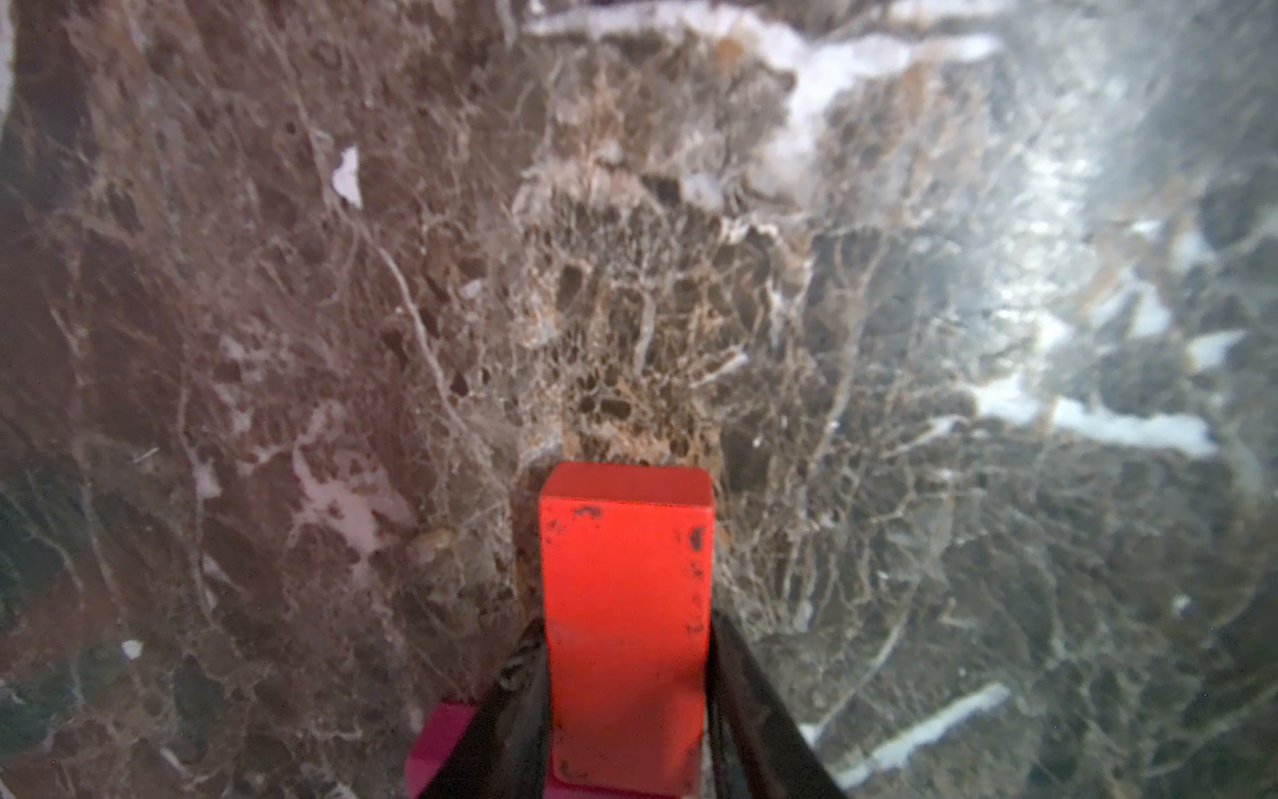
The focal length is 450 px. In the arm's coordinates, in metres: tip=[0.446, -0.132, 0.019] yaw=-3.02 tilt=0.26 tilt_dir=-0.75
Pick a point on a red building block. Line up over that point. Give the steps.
Red building block: pixel (627, 587)
Spot straight below the gripper: (628, 640)
Gap right in the image: about 0.002 m
Gap up in the image: about 0.022 m
Image right, in the arm's axes = (cos(yaw), sin(yaw)) = (cos(-3.02), sin(-3.02)) = (-0.993, -0.121)
Image up, in the arm's axes = (-sin(yaw), cos(yaw)) = (0.121, -0.993)
Move = gap right * image right + gap up * image up = 0.002 * (-0.993, -0.121) + 0.022 * (0.121, -0.993) = (0.001, -0.022) m
New position = tip + move = (0.446, -0.132) + (0.001, -0.022) = (0.447, -0.154) m
Distance to move = sqrt(0.001^2 + (-0.022)^2) = 0.022 m
Lined up to begin with (within 0.02 m)? 0.022 >= 0.02, so no
